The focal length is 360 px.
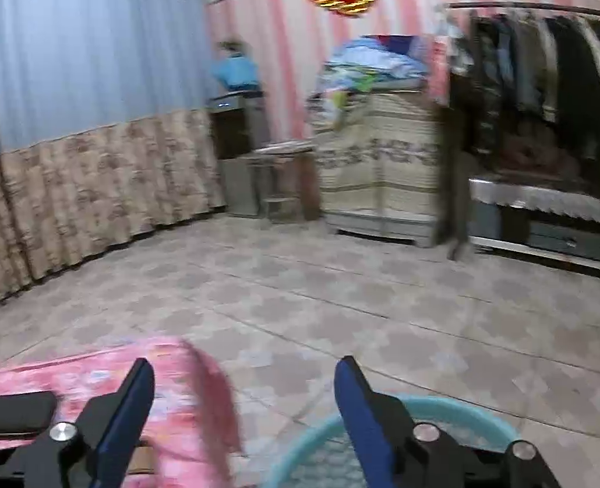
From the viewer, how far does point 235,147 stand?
9.223 ft

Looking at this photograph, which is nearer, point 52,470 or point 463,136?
point 52,470

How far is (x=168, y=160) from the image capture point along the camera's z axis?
2704 millimetres

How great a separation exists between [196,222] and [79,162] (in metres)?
1.12

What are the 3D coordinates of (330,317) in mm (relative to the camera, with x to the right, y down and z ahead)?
(122, 286, 1393)

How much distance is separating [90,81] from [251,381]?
2.36m

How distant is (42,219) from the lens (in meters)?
1.98

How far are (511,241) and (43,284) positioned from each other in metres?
2.92

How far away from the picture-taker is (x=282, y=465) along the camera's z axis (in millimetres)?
254

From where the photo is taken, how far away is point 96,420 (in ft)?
0.24

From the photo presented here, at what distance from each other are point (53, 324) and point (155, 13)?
2.53 meters

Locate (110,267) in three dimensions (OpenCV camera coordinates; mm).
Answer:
(-1272, 147, 2183)

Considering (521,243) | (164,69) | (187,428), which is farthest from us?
(164,69)

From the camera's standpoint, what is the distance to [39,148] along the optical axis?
189.2 cm

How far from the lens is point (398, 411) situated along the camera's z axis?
0.286ft

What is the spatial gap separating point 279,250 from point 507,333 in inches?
54.09

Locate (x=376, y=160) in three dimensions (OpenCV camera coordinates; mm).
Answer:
(429, -460, 1934)

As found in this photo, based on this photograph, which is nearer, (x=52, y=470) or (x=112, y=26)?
(x=52, y=470)

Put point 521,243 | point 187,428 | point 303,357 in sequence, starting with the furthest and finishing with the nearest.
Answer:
1. point 521,243
2. point 303,357
3. point 187,428

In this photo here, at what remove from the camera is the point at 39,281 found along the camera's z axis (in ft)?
6.73

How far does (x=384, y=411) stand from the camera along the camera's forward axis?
0.09 metres

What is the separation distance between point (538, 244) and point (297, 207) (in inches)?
66.19
